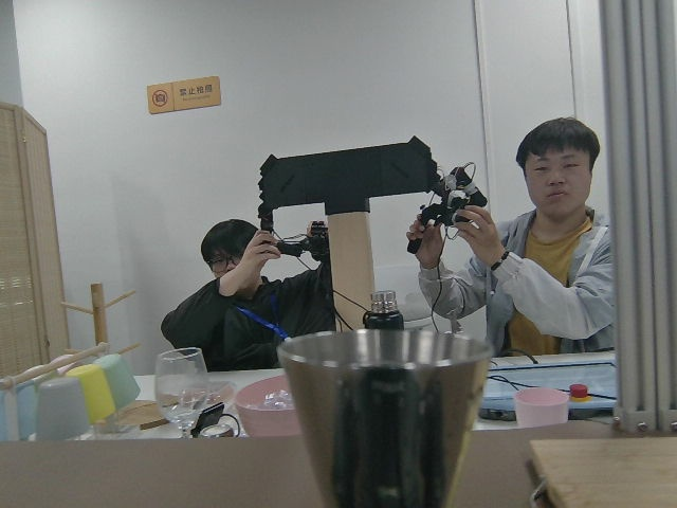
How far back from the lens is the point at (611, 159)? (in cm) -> 51.5 cm or so.
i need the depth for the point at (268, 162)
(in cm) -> 121.3 cm or so.
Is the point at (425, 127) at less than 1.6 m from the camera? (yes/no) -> no
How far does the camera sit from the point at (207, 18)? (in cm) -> 253.1 cm.
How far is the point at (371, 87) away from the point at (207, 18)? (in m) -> About 0.927 m, straight-line.
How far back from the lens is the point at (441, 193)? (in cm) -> Estimated at 118.7 cm.
